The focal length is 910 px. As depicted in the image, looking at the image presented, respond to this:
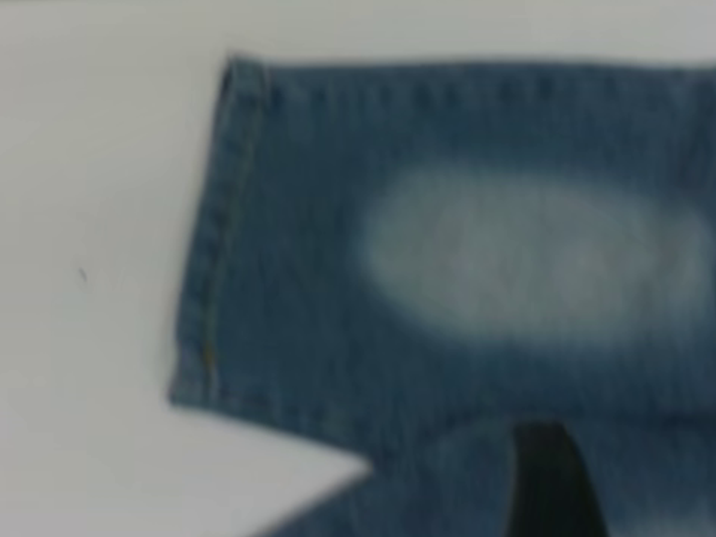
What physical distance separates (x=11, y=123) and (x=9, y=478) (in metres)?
0.17

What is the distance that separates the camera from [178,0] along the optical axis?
470 mm

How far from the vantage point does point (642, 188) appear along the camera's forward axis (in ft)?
1.34

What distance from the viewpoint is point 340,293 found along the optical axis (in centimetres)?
38.1

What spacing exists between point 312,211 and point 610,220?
132 mm

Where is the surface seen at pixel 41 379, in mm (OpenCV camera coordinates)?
(-124, 44, 363)

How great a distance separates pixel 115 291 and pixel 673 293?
0.769ft

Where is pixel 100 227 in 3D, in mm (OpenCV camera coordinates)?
(-111, -18, 399)

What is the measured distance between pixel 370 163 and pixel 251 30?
103 millimetres

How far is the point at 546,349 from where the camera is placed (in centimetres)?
37.2

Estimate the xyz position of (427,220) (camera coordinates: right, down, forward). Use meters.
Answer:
(0.030, -0.021, 0.400)

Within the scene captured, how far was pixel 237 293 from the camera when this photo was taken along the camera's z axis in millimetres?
380

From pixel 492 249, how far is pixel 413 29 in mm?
133

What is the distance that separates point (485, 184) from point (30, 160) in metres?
0.20

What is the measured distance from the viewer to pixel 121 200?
40.6 cm

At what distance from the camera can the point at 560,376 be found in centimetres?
36.6

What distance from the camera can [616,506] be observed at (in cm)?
33.9

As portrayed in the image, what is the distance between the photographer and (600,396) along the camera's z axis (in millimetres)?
362
